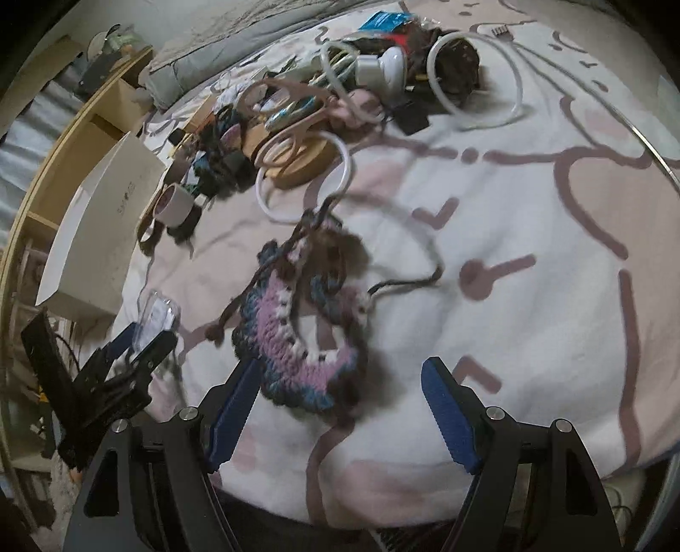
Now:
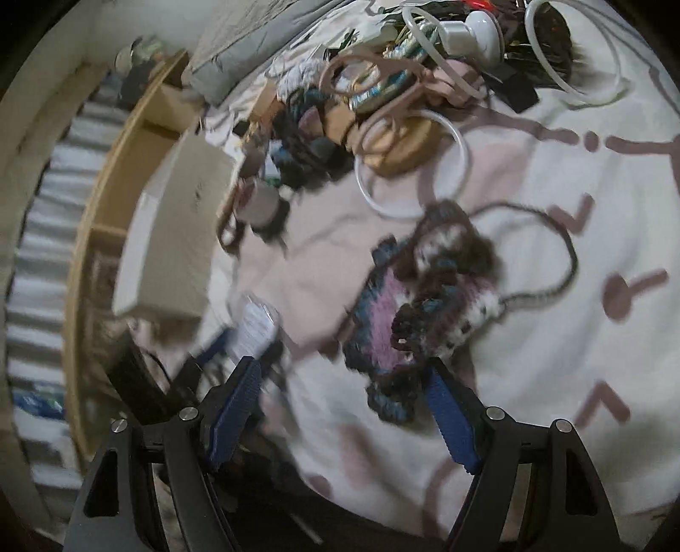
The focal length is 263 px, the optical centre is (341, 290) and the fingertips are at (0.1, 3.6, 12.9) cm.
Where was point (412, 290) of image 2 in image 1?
[292, 286]
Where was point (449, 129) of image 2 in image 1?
[340, 149]
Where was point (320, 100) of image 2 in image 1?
[245, 118]
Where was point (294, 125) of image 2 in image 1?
[218, 138]
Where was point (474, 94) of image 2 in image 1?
[370, 120]
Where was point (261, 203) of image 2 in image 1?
[177, 207]
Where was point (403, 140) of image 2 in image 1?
[300, 157]
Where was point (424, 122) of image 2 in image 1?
[320, 142]
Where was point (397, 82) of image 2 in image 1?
[304, 107]
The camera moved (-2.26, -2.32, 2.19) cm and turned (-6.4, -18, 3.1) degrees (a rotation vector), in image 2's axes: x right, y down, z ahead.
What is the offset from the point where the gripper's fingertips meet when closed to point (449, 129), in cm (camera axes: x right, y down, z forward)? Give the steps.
In image 1: (340, 149)
Lens distortion: too large to triangulate
Depth ≈ 13.2 cm
Right of the camera ≈ 6.8 cm
Down from the camera ≈ -10.1 cm
Offset = (right, down, depth) - fingertips = (6.8, -10.1, 13.2) - (0.1, 3.6, 12.9) = (6.7, -13.7, 0.3) cm
Between the fingers? no
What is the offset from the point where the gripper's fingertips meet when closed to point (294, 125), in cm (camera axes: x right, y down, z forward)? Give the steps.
In image 1: (218, 138)
Lens distortion: too large to triangulate
Depth ≈ 19.5 cm
Right of the camera ≈ -4.1 cm
Down from the camera ≈ -14.6 cm
Offset = (right, down, depth) - fingertips = (-4.1, -14.6, 19.5) - (0.1, 3.6, 12.9) = (-4.2, -18.2, 6.6) cm
Between the fingers? no
